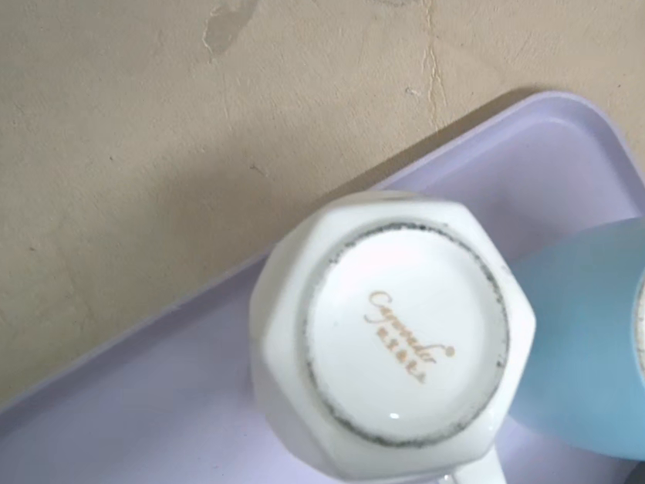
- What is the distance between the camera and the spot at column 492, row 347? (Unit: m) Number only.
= 0.112
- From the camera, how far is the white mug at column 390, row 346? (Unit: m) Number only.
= 0.114
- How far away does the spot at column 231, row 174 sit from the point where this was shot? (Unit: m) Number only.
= 0.239
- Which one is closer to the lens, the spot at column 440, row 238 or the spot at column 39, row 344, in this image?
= spot at column 440, row 238
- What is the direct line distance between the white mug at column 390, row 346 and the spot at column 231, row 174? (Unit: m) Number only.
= 0.143
